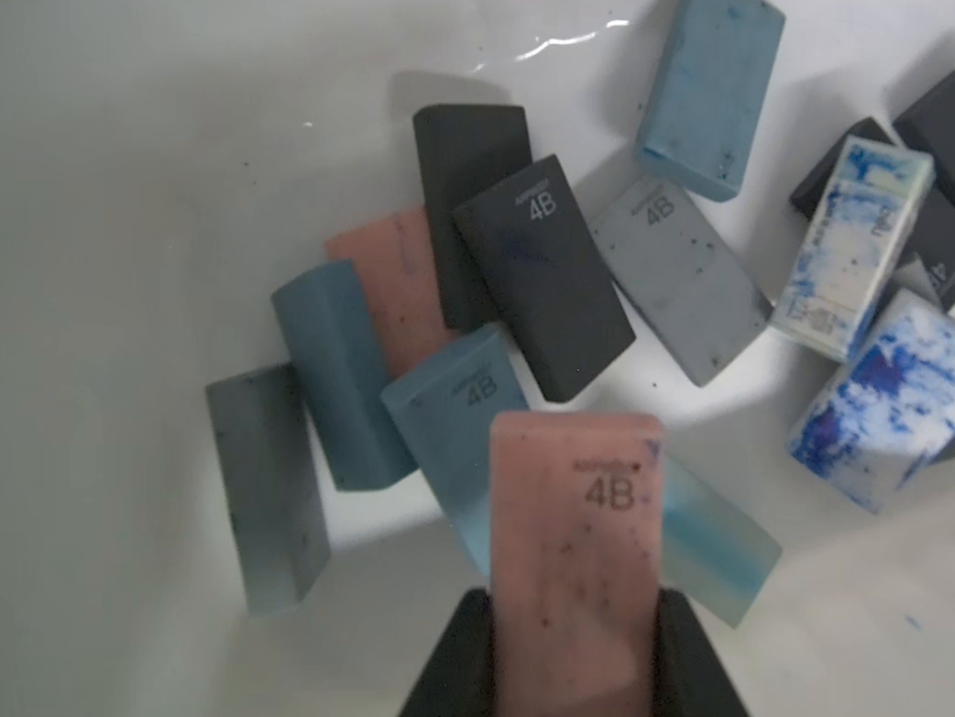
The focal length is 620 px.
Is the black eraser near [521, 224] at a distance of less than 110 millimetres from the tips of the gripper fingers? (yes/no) yes
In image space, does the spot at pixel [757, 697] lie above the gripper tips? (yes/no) No.
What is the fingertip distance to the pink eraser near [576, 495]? The pink eraser near [576, 495] sits 2.5 centimetres from the gripper's fingertips.
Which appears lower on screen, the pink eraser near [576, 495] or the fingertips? The fingertips are lower in the image.
